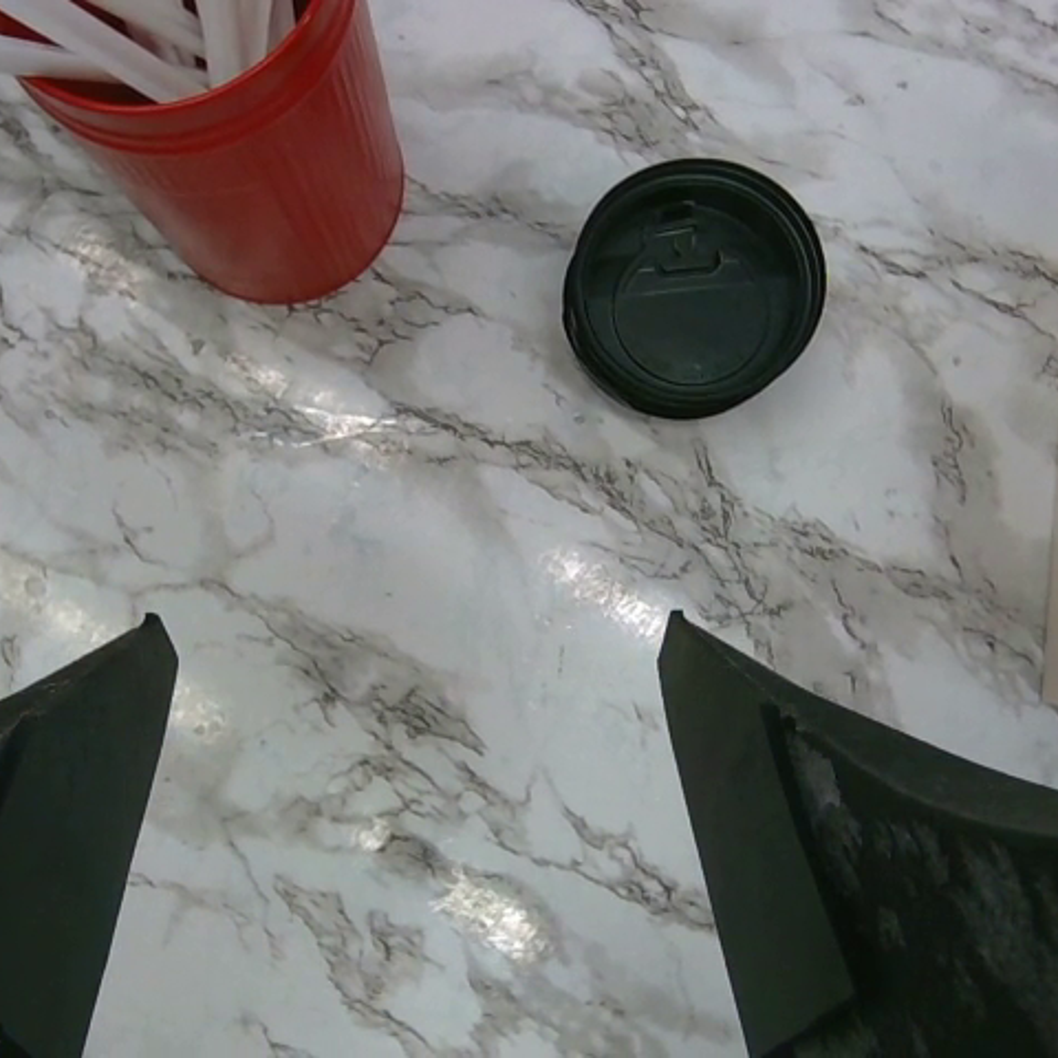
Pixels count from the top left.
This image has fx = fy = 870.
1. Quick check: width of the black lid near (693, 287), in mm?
95
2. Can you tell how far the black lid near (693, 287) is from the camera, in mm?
329
